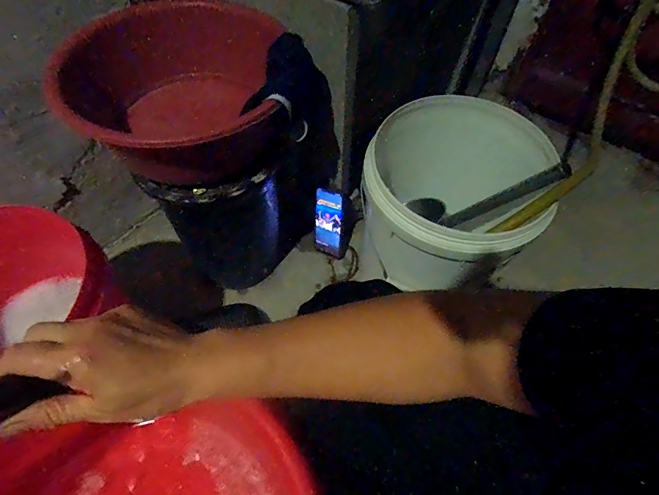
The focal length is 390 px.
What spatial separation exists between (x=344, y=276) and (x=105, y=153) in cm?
57.5

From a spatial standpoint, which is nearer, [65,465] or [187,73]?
[65,465]

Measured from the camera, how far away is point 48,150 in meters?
0.746

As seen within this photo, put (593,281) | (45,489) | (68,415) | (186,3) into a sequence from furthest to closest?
(186,3)
(593,281)
(45,489)
(68,415)

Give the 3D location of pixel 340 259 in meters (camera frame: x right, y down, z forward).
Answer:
(0.026, 0.029, 0.944)

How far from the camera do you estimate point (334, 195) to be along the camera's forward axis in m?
0.866

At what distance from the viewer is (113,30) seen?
0.711 metres

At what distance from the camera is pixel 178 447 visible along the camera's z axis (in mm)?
449

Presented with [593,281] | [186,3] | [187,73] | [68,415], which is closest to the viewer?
[68,415]

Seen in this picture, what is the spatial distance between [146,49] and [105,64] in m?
0.083

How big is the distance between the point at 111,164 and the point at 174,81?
0.221 metres

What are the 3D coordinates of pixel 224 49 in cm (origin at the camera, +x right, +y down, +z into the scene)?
(-19.9, -37.5, 74.0)

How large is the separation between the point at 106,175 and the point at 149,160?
0.092 metres

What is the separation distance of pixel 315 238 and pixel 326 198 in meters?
0.103

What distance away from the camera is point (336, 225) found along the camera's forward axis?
0.903 meters

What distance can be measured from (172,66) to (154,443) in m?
0.668

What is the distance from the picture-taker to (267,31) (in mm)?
700

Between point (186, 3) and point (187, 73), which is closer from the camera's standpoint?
point (186, 3)

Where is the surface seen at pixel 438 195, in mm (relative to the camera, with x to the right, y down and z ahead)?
(238, -113, 871)

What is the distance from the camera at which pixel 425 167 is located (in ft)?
2.777

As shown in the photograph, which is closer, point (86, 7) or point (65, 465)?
point (65, 465)

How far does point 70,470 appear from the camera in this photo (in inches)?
16.96

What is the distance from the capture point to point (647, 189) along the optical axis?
549 mm
